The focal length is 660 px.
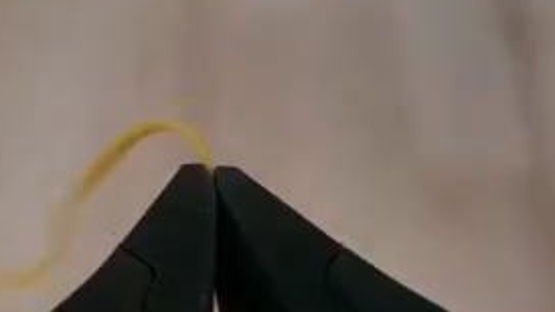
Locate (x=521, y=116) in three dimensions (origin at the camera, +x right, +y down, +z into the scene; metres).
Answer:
(0.091, -0.016, 0.272)

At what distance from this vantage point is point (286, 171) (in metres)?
0.240

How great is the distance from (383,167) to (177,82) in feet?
0.271

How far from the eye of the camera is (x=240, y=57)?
264mm

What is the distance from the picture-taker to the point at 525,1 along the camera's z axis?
309 mm

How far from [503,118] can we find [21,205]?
18.2 cm

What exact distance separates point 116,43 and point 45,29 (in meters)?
0.031

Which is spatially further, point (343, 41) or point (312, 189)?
point (343, 41)

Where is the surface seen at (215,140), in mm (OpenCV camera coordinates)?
(-23, -6, 241)

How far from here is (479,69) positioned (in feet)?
0.924

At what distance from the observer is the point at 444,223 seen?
0.785 feet

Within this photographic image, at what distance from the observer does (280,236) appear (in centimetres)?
8.1

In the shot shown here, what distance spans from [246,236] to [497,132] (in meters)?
0.204

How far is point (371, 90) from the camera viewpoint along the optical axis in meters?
0.266

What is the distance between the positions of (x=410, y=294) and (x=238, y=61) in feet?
0.662

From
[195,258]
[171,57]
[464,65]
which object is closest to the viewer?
[195,258]

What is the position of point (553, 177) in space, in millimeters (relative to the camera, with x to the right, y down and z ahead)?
(97, 6, 258)

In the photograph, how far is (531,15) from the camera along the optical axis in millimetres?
304

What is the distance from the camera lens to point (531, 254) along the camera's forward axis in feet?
0.785

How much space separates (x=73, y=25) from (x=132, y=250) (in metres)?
0.207

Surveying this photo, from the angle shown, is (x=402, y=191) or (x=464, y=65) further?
(x=464, y=65)

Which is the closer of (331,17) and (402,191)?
(402,191)

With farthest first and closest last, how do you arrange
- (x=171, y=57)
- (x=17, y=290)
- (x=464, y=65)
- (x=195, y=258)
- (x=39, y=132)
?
(x=464, y=65) → (x=171, y=57) → (x=39, y=132) → (x=17, y=290) → (x=195, y=258)
